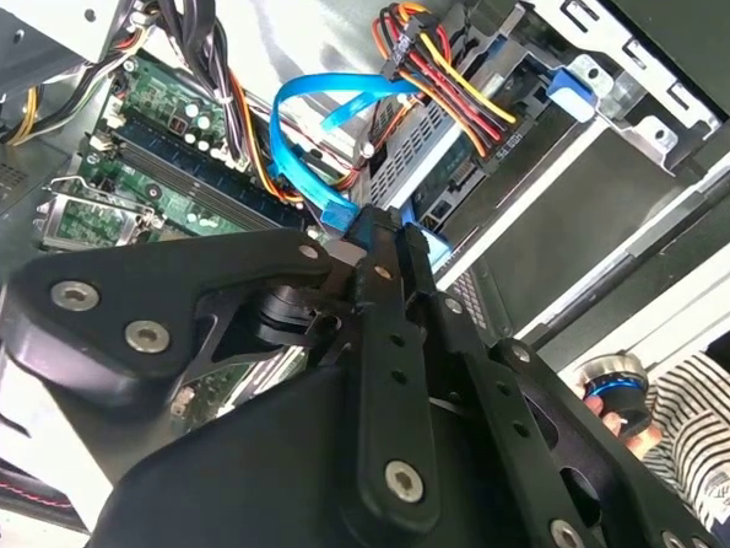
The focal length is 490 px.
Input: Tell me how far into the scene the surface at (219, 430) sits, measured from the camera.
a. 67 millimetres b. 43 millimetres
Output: a. 67 millimetres
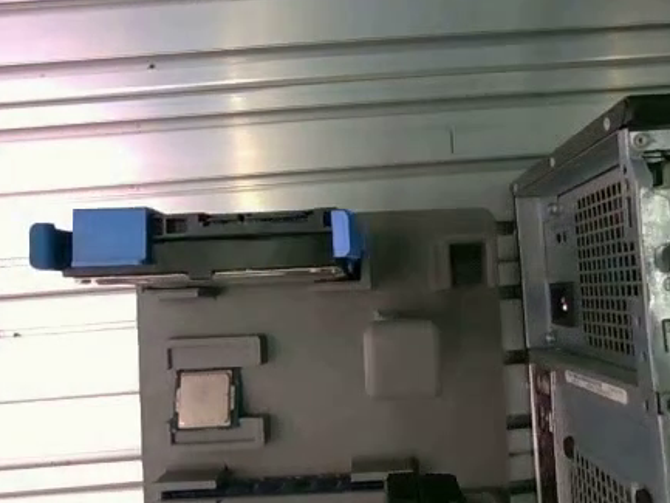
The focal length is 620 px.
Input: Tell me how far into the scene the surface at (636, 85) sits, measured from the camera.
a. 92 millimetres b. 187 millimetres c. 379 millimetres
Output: c. 379 millimetres
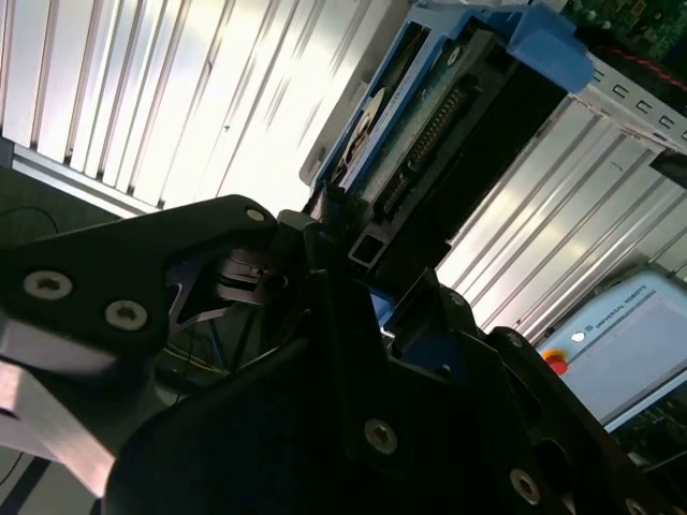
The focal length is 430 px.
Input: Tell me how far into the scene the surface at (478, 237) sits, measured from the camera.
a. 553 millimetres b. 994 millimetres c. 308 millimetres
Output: a. 553 millimetres
